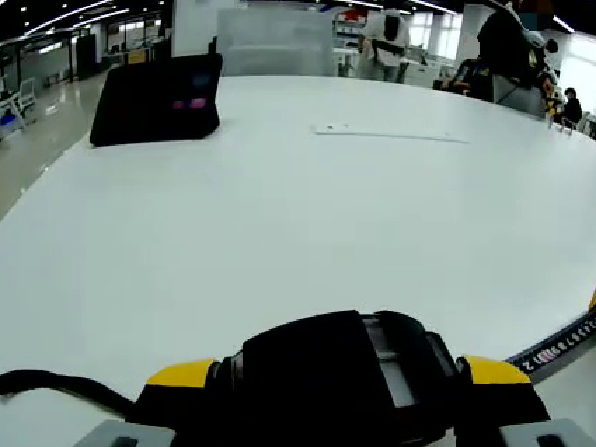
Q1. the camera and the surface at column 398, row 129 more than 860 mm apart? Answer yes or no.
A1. No.

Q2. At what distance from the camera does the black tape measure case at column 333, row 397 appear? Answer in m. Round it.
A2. 0.06 m.

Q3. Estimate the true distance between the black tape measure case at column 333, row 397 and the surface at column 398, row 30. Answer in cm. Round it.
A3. 323 cm.

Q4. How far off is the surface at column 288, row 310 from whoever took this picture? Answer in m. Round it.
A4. 0.19 m.

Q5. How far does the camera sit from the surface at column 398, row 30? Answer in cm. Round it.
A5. 241 cm.

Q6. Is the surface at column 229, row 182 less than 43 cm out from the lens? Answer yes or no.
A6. Yes.

